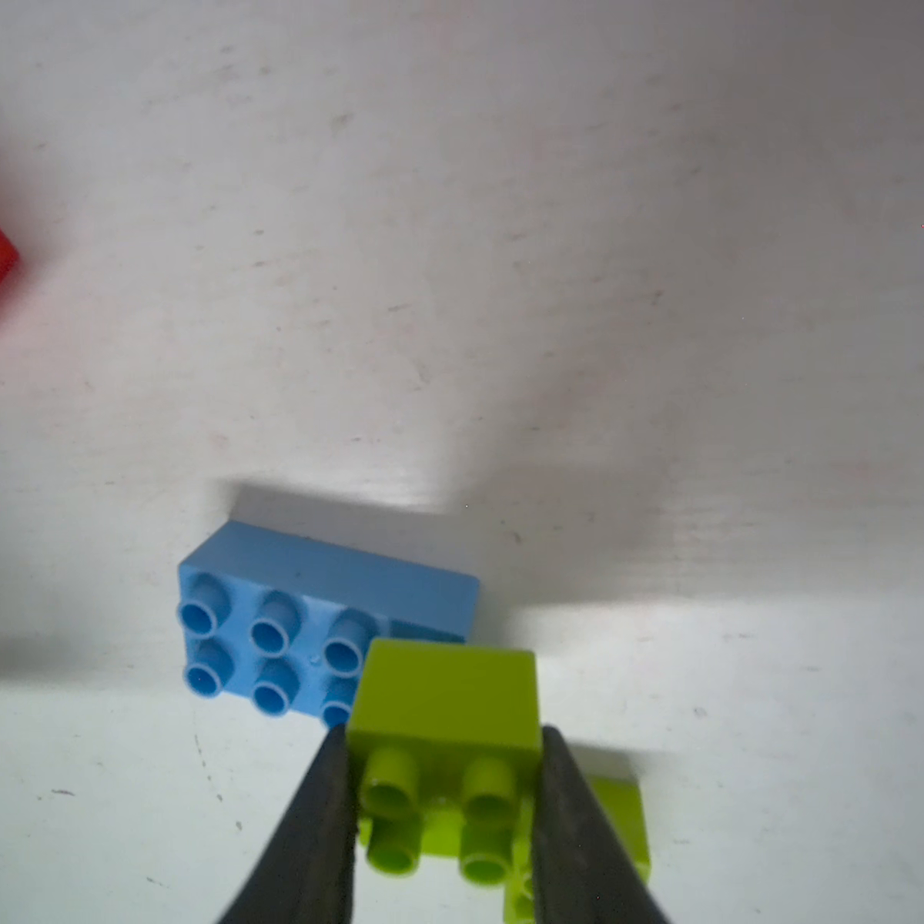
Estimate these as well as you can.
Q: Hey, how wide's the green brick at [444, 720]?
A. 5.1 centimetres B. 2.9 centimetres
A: B
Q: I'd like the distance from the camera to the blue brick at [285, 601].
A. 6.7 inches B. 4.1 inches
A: B
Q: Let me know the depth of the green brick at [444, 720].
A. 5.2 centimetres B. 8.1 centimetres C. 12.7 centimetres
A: B
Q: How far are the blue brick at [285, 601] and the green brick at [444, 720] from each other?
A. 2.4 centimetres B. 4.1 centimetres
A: B
